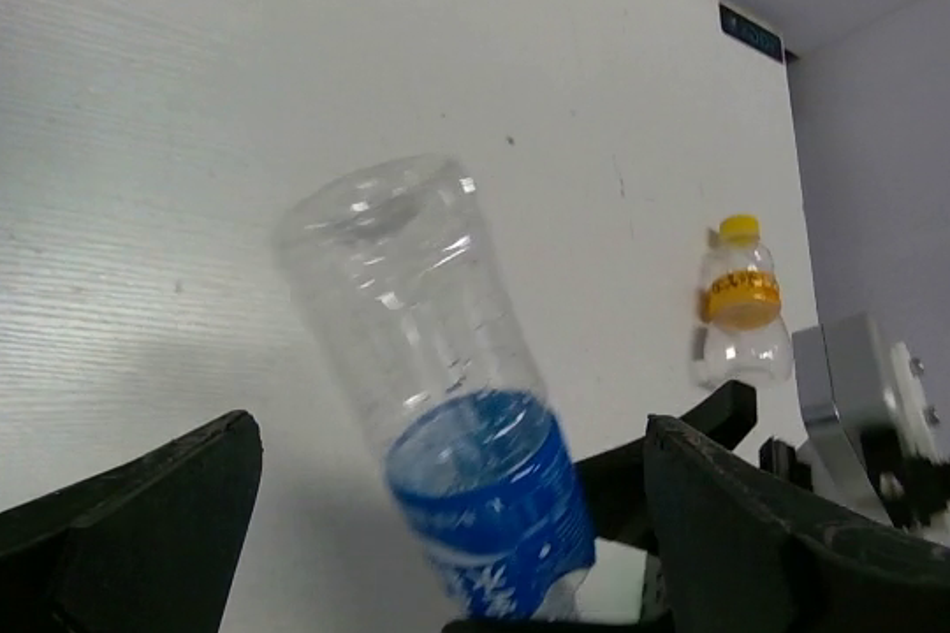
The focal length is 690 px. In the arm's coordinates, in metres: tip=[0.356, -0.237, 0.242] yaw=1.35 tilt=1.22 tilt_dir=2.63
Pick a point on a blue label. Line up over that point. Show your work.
Blue label: at (505, 537)
Spot straight below the gripper: (174, 474)
Offset right in the image ≈ 0.063 m
Offset up in the image ≈ -0.026 m
Image right, in the arm's axes = (cos(yaw), sin(yaw)) = (cos(1.35), sin(1.35)) = (0.219, 0.976)
Image up, in the arm's axes = (-sin(yaw), cos(yaw)) = (-0.976, 0.219)
Move = offset right × image right + offset up × image up = 0.063 × (0.219, 0.976) + (-0.026) × (-0.976, 0.219) = (0.039, 0.056) m
Goal = tip + move = (0.356, -0.237) + (0.039, 0.056) = (0.395, -0.181) m
Distance to move = √(0.039² + 0.056²) = 0.068 m
Lined up before the move (within 0.02 m)? 0.068 ≥ 0.02, so no
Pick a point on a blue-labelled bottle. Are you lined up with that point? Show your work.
Blue-labelled bottle: at (387, 257)
Spot straight below the gripper: (174, 474)
Offset right in the image ≈ 0.107 m
Offset up in the image ≈ 0.131 m
Image right, in the arm's axes = (cos(yaw), sin(yaw)) = (cos(1.35), sin(1.35)) = (0.219, 0.976)
Image up, in the arm's axes = (-sin(yaw), cos(yaw)) = (-0.976, 0.219)
Move = offset right × image right + offset up × image up = 0.107 × (0.219, 0.976) + 0.131 × (-0.976, 0.219) = (-0.104, 0.133) m
Goal = tip + move = (0.356, -0.237) + (-0.104, 0.133) = (0.252, -0.104) m
Distance to move = √((-0.104)² + 0.133²) = 0.169 m
Lined up (within 0.02 m)? 0.169 ≥ 0.02, so no
